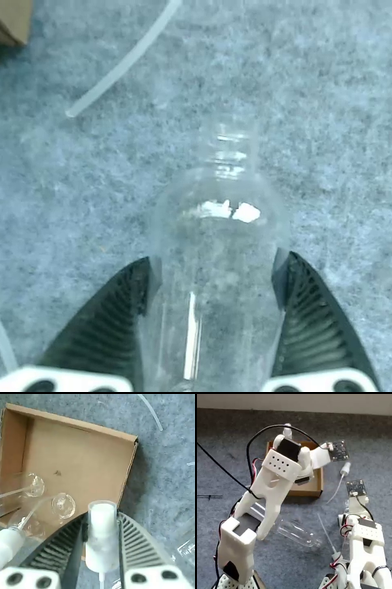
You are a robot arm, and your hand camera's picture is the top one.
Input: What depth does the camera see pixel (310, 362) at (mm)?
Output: 82 mm
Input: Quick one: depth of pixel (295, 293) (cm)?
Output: 10.5 cm
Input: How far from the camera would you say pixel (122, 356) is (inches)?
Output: 3.6 in
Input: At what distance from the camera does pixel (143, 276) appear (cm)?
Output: 11.9 cm
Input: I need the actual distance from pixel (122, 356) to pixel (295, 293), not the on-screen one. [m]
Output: 0.049 m
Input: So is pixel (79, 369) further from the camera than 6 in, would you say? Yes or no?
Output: No
